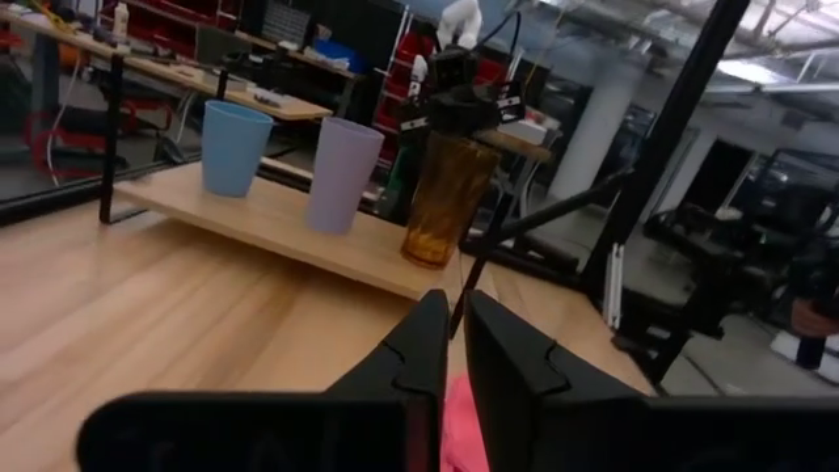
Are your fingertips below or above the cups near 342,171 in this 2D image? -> The fingertips appear below the cups near 342,171 in the 2D image.
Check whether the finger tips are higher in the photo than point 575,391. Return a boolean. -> True.
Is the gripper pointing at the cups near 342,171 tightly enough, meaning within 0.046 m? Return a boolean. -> False
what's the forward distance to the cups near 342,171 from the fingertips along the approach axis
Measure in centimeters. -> Something like 40.2 cm.
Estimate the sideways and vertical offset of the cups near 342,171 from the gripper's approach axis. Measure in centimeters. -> Go 10.6 cm to the left and 3.9 cm down.
